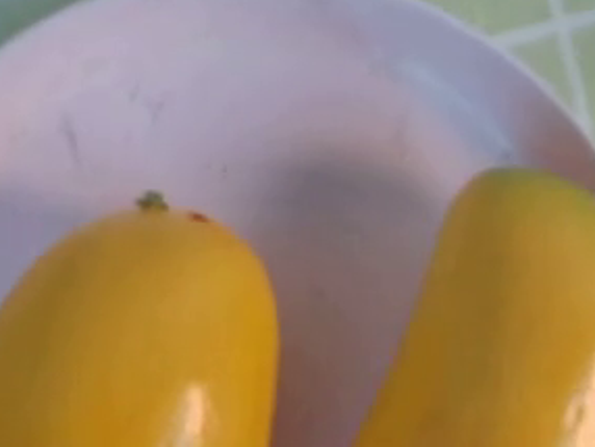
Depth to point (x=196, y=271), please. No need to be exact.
25 centimeters
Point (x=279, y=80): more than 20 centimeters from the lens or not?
yes
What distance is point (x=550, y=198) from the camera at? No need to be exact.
25 centimeters
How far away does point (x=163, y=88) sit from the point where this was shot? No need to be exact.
29 centimeters
